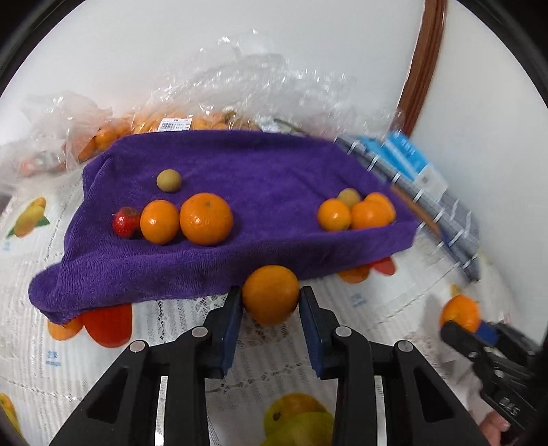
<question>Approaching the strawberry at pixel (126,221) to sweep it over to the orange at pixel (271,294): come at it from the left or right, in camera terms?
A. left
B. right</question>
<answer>A</answer>
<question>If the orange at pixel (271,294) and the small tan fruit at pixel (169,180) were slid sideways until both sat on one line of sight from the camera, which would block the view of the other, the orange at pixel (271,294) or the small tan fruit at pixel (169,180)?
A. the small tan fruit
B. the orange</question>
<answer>B</answer>
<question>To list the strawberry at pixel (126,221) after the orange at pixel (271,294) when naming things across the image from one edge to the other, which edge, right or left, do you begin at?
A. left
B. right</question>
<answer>B</answer>
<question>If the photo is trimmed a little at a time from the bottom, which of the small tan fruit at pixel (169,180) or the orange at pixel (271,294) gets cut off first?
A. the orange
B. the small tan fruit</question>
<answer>A</answer>
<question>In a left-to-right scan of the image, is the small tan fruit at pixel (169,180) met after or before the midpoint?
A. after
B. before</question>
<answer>B</answer>
